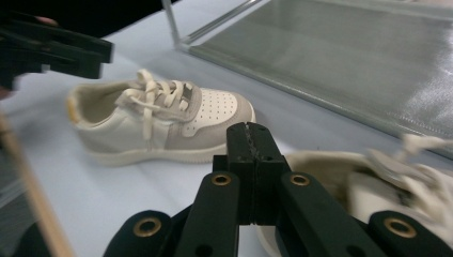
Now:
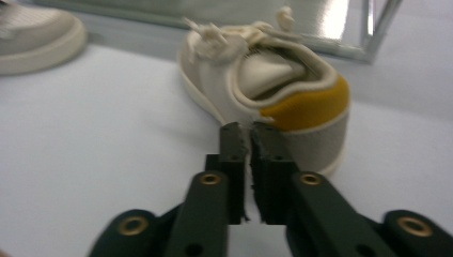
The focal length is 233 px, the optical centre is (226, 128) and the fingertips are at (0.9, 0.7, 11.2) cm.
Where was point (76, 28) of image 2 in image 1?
[251, 120]
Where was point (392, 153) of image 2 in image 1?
out of view
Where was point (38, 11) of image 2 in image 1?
[219, 100]
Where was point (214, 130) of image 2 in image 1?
out of view
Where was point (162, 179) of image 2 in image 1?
out of view
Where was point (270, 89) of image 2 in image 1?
out of view
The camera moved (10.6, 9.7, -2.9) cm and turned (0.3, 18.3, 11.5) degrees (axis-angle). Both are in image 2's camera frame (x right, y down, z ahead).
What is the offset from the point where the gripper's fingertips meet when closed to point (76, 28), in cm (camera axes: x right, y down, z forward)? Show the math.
Same point in image 1: (251, 120)
Lens distortion: small
With the camera's turn undone = (251, 120) rotated by (-0.3, -18.3, -11.5) degrees = (174, 124)
Shift in x = 174 - 76 = 98 px
Pixels from centre = 174 - 226 = -52 px
Depth = (focal length * move right - pixels from centre * move ahead) / shift = (233 * 10.6 - (-52) * (-2.9)) / 98 = (2469.8 - 150.8) / 98 = 2319 / 98 = 23.7 cm
Right of the camera ≈ -15.4 cm
Down from the camera ≈ -10.3 cm
From the fingertips = (right, down, depth) - fingertips = (-15.4, -10.3, 23.7) - (0.9, 0.7, 11.2) = (-16.3, -11.0, 12.5) cm
Is that point where the fingertips would close? no
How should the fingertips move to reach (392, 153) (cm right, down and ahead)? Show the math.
Same point in image 1: out of view, so can't triangulate
Estimated depth ≈ 15.5 cm
Right of the camera ≈ 11.2 cm
Down from the camera ≈ 1.7 cm
From the fingertips = (right, down, depth) - fingertips = (11.2, 1.7, 15.5) - (0.9, 0.7, 11.2) = (10.3, 1.0, 4.3) cm
Is that point where the fingertips would close? no
